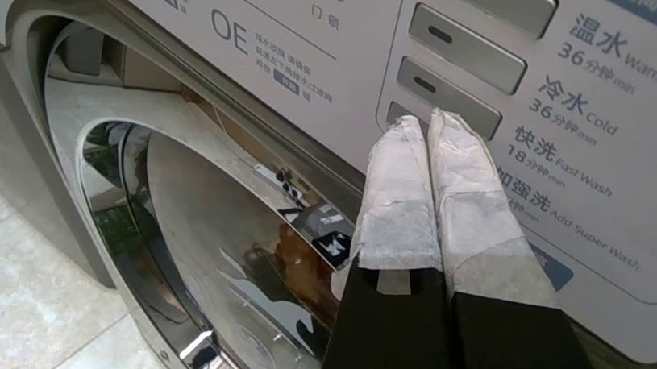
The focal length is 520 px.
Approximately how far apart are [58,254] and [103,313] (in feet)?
0.55

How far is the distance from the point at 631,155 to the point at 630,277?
0.125 feet

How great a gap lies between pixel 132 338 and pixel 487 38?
3.382 ft

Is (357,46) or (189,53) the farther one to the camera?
(189,53)

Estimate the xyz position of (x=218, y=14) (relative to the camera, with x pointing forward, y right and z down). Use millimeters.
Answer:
(171, -36, -56)

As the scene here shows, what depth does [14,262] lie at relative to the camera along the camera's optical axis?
108.8cm

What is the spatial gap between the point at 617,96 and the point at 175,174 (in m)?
0.46

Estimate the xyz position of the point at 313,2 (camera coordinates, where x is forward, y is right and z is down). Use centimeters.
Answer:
(13.9, -0.4, -4.9)

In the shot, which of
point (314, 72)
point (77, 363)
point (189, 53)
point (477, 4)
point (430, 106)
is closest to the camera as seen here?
point (477, 4)

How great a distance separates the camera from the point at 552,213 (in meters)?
0.13

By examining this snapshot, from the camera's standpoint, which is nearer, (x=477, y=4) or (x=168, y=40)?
(x=477, y=4)

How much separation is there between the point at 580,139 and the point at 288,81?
0.09 metres

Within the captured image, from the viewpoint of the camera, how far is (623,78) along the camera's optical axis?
0.317 feet

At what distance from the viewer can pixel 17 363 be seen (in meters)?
0.98

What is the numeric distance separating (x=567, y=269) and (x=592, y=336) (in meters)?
0.03

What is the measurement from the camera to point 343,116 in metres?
0.16

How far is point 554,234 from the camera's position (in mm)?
134

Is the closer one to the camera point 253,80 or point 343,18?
point 343,18

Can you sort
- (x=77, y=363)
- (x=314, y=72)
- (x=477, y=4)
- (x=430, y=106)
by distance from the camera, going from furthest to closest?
(x=77, y=363) → (x=314, y=72) → (x=430, y=106) → (x=477, y=4)

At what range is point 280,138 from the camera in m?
0.19

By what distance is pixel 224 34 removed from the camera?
175 mm

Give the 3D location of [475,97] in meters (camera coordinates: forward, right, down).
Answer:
(0.122, 0.035, -0.021)

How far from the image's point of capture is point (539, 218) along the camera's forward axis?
0.13 m
